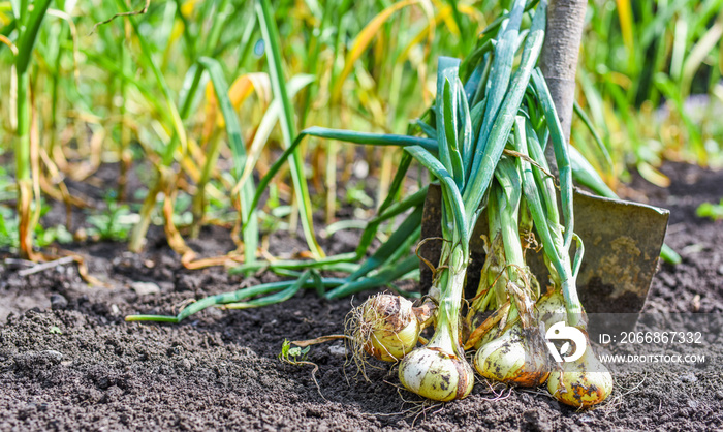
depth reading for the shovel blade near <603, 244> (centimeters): 66.9
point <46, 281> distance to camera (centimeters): 80.1
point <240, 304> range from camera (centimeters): 72.5
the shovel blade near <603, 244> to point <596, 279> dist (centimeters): 3.6
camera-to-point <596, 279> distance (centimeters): 68.1
